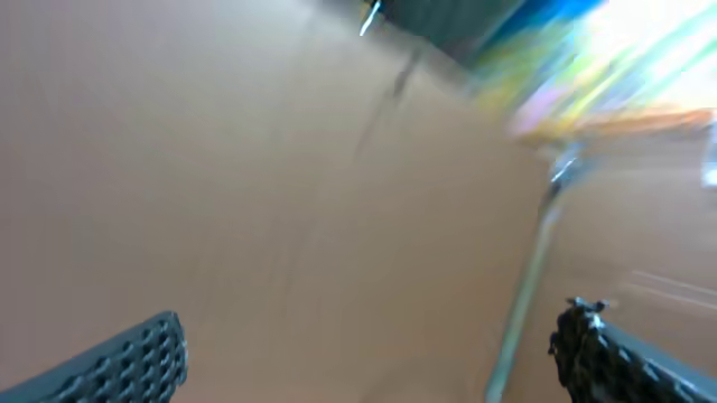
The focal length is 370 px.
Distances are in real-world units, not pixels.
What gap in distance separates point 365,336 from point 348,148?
1.087ft

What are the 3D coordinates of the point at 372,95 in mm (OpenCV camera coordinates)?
(22, -180, 615)

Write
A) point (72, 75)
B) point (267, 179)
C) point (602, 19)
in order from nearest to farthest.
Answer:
point (72, 75) → point (267, 179) → point (602, 19)

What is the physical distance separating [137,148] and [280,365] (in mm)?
378

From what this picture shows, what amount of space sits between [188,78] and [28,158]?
0.654 ft

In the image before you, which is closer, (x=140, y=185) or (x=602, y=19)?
(x=140, y=185)

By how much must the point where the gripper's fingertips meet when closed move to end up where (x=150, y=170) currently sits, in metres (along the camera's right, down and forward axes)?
(-0.268, -0.074, 0.371)

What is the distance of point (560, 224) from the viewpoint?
0.821 metres

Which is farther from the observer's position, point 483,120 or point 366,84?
point 483,120

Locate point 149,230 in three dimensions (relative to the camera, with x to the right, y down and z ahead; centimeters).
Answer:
(-27.2, 3.6, 46.9)

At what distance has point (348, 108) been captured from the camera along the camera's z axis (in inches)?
23.46

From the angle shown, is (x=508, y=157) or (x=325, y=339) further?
(x=508, y=157)

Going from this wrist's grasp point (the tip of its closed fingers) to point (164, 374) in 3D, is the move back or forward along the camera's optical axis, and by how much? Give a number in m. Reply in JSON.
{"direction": "back", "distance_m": 0.022}

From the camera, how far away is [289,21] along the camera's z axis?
538 mm

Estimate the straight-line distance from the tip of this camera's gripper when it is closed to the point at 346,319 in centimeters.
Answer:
55.6

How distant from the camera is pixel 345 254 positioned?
2.018 feet

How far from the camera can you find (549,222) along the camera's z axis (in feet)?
2.756

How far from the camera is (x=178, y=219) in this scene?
0.486 meters

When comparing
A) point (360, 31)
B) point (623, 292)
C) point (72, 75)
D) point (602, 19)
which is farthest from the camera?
point (602, 19)

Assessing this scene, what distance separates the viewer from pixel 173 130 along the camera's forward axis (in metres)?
0.475

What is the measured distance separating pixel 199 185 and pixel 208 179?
0.55 inches

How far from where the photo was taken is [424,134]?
672 mm

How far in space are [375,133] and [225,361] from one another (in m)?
0.425

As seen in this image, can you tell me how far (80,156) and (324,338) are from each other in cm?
43.1

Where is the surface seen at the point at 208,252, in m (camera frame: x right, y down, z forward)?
(-0.211, 0.070, 0.508)

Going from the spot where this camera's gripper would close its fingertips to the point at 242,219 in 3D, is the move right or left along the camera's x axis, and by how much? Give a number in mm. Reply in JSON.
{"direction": "left", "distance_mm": 169}

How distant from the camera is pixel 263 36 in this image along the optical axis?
522 mm
